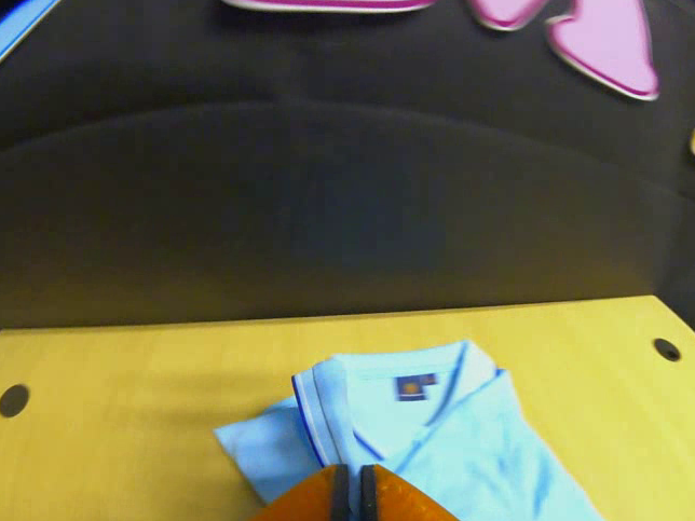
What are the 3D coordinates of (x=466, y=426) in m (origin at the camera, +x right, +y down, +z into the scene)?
(0.095, 0.145, 0.230)

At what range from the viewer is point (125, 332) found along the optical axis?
321 millimetres

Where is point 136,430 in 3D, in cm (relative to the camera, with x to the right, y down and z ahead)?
(-18.2, 15.2, 21.7)

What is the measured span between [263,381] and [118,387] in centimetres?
15.0

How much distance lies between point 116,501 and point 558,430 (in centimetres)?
38.0

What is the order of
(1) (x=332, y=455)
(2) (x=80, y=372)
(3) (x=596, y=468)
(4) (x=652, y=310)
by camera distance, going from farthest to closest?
(4) (x=652, y=310), (2) (x=80, y=372), (3) (x=596, y=468), (1) (x=332, y=455)

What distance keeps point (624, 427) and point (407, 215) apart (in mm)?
316

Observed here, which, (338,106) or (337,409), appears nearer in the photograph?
(337,409)

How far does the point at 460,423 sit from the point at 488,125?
254mm

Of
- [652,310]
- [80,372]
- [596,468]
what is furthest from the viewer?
[652,310]

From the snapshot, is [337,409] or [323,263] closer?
[337,409]

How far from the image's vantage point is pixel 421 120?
206 mm

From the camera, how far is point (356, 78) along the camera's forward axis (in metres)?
0.182

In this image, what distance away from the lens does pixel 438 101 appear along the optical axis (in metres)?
0.197

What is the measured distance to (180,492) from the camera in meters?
0.173

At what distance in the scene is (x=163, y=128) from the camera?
0.180 metres

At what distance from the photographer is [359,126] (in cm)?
20.5

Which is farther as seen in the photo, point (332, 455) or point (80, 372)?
point (80, 372)

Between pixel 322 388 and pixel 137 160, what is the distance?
201 millimetres

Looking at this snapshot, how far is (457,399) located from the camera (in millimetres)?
256

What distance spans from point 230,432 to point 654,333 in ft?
1.867

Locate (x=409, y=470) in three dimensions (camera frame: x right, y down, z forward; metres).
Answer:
(0.044, 0.166, 0.197)

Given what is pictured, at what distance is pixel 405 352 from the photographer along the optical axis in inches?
12.32
